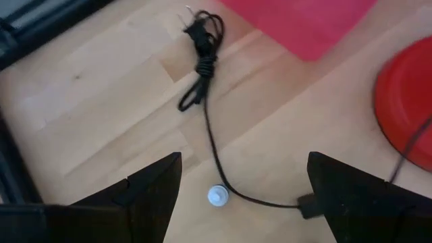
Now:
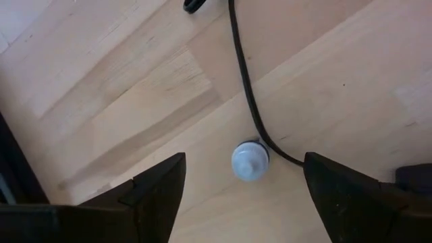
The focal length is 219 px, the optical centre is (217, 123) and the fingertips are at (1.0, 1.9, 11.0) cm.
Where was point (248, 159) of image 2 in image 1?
[217, 195]
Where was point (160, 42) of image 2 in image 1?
[161, 126]
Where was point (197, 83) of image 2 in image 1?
[184, 151]
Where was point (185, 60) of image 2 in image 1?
[177, 137]
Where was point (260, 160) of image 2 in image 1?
[224, 194]
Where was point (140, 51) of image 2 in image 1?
[147, 131]
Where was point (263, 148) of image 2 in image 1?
[225, 189]
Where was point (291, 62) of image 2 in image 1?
[239, 139]
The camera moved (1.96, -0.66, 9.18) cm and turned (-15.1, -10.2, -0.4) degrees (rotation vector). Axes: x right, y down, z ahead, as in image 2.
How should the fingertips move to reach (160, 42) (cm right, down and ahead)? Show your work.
Match in image 1: (161, 126)
Lens distortion: small
Without the rotation = (161, 126) rotated by (15.1, 10.2, 0.4) degrees = (200, 67)
Shift in x = 200 − 160 = 40 px
Pixels from centre = 200 − 217 = -17 px
Depth = (focal length × move right − pixels from centre × move ahead) ÷ shift = (219 × 1.96 − (-17) × 9.18) ÷ 40 = (429.24 − (-156.06)) ÷ 40 = 585.3 ÷ 40 = 14.6 cm
Right of the camera = (x − centre x) × depth ÷ focal length = (160 − 217) × 14.6 ÷ 219 = -3.8 cm
Down from the camera = (y − centre y) × depth ÷ focal length = (42 − 123) × 14.6 ÷ 219 = -5.4 cm
Offset = (right, down, depth) − fingertips = (-3.8, -5.4, 14.6) − (1.0, 1.9, 11.0) = (-4.8, -7.3, 3.6) cm
Between the fingers? no
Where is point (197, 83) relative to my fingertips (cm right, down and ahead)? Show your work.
Match in image 1: (184, 151)
Lens distortion: small
Without the rotation = (184, 151) rotated by (15.1, 10.2, 0.4) degrees = (223, 93)
Shift in x = 223 − 197 = 26 px
Pixels from centre = 223 − 217 = 6 px
Depth = (focal length × move right − pixels from centre × move ahead) ÷ shift = (219 × 1.96 − 6 × 9.18) ÷ 26 = (429.24 − 55.08) ÷ 26 = 374.16 ÷ 26 = 14.4 cm
Right of the camera = (x − centre x) × depth ÷ focal length = (197 − 217) × 14.4 ÷ 219 = -1.3 cm
Down from the camera = (y − centre y) × depth ÷ focal length = (83 − 123) × 14.4 ÷ 219 = -2.6 cm
Offset = (right, down, depth) − fingertips = (-1.3, -2.6, 14.4) − (1.0, 1.9, 11.0) = (-2.3, -4.5, 3.4) cm
Between the fingers? no
